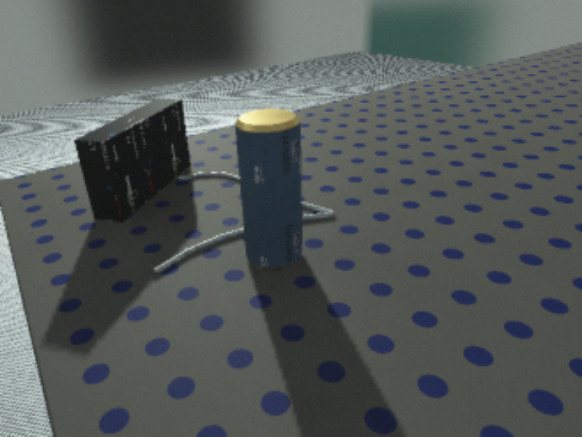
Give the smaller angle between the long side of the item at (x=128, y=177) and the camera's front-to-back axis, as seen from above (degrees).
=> Approx. 16 deg
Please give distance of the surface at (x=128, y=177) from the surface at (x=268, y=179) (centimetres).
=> Approx. 21.0 centimeters
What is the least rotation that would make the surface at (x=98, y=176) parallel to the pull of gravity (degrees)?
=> Approx. 0 deg
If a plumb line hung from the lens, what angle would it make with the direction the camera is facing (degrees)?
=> Approx. 61 deg
